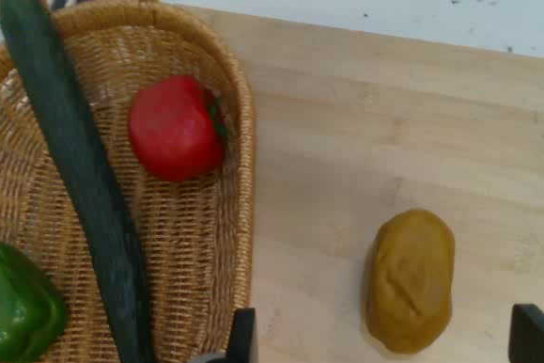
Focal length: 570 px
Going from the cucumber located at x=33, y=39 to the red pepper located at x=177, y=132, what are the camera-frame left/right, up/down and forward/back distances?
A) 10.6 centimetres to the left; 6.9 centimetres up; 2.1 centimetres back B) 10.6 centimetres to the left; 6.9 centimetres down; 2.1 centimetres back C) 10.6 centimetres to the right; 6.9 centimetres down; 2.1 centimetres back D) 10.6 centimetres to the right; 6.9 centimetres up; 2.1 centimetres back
C) 10.6 centimetres to the right; 6.9 centimetres down; 2.1 centimetres back
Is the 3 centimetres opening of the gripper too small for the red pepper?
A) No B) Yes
B) Yes
